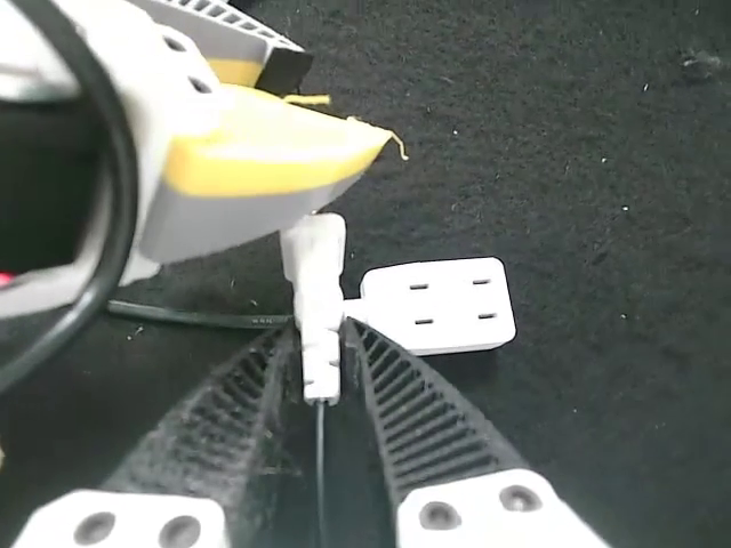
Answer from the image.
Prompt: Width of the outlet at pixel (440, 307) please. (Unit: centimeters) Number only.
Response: 3.1

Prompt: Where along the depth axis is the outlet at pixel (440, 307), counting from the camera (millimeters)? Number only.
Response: 171

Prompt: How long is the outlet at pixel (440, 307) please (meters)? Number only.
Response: 0.051

